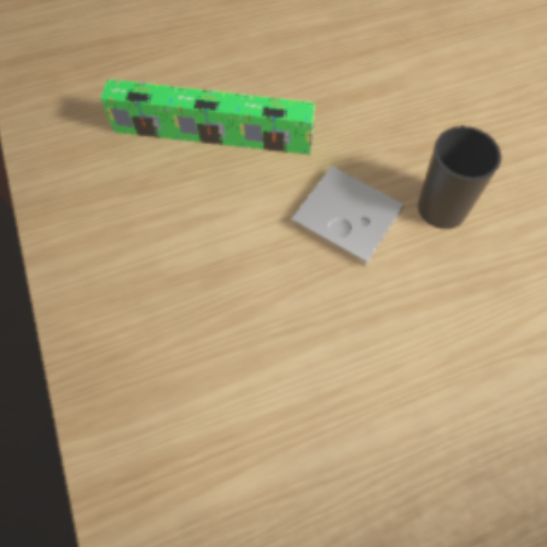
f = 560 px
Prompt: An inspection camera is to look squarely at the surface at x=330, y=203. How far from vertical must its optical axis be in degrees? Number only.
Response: 0

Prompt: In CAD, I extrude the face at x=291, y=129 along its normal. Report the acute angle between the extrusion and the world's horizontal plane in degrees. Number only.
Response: 1

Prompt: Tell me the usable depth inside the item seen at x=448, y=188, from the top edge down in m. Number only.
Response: 0.09

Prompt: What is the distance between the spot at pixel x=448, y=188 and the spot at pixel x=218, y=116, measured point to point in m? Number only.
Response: 0.24

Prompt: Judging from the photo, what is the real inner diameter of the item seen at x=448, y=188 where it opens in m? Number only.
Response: 0.05

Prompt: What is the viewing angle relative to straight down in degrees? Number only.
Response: 25

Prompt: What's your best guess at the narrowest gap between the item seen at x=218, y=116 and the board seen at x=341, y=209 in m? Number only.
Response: 0.03

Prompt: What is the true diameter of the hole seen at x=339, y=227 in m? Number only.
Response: 0.02

